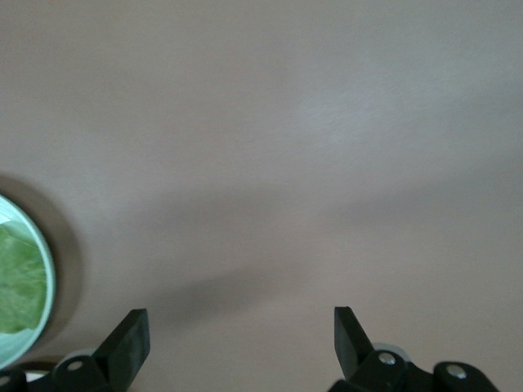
With respect to the gripper, is the lettuce near 16,282 located on the left or on the right?
left
Looking at the image, is the mint green plate near 47,270 situated on the gripper's left or right?
left
